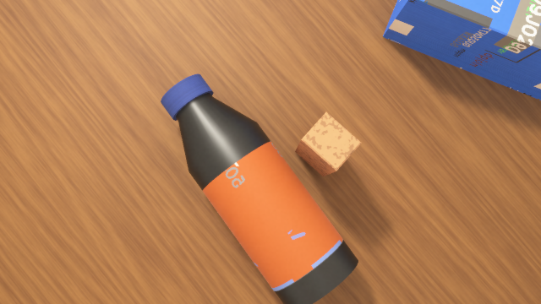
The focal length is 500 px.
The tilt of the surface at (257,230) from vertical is 63°.
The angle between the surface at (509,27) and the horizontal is 0°.
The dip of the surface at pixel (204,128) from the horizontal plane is 24°.
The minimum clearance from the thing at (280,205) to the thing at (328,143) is 0.4 inches.
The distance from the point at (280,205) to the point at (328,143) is 1.8 inches.
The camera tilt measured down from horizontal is 85°.
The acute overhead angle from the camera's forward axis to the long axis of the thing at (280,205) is 36°.
